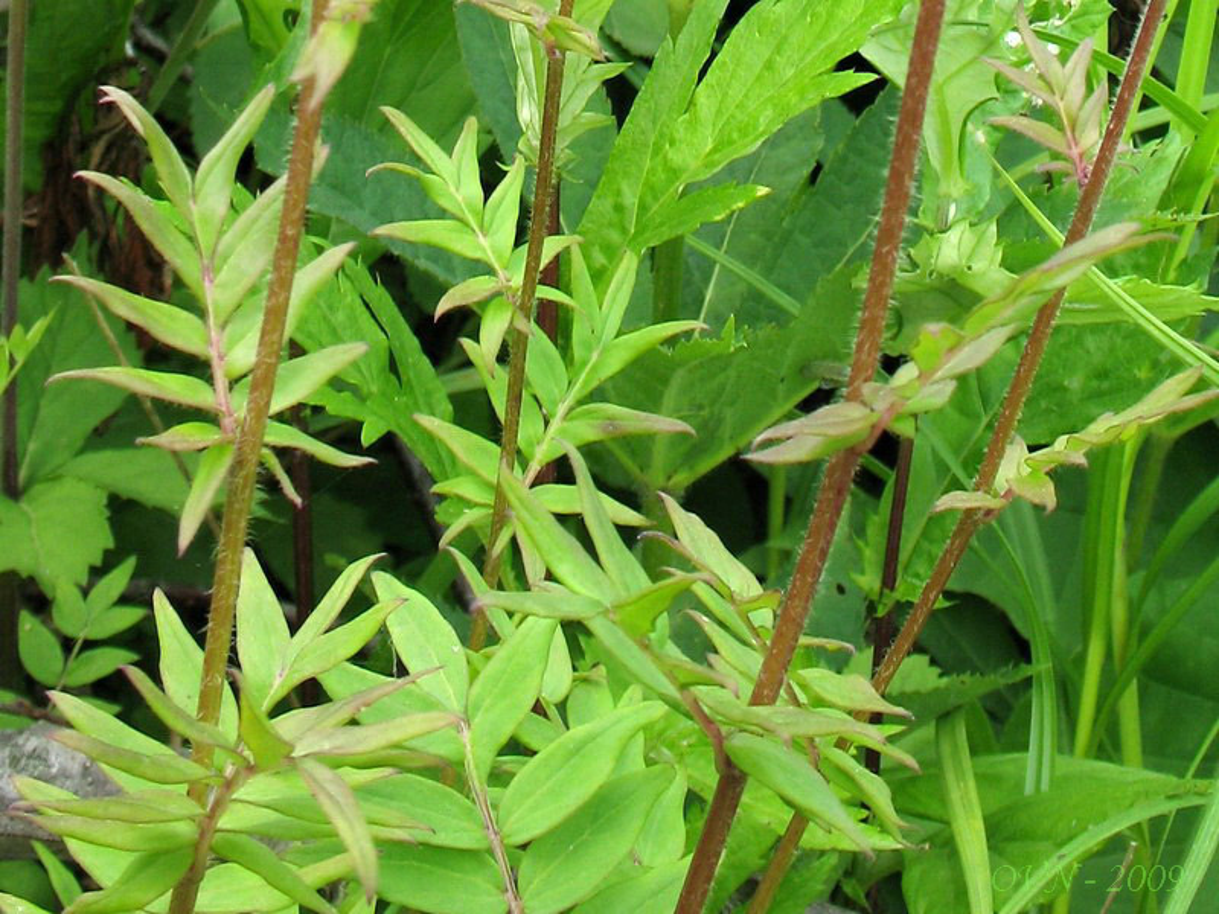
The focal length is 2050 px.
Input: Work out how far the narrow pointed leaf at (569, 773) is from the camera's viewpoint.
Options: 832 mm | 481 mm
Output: 481 mm
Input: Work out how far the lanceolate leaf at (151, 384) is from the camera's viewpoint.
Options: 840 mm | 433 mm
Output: 433 mm
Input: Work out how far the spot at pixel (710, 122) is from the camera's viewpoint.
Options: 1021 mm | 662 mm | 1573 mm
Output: 662 mm
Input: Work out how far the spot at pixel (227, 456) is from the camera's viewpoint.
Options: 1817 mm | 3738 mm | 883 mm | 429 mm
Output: 429 mm
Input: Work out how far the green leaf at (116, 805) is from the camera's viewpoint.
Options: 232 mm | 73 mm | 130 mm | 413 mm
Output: 413 mm
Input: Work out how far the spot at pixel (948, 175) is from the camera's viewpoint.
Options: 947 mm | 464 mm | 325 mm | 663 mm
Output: 663 mm
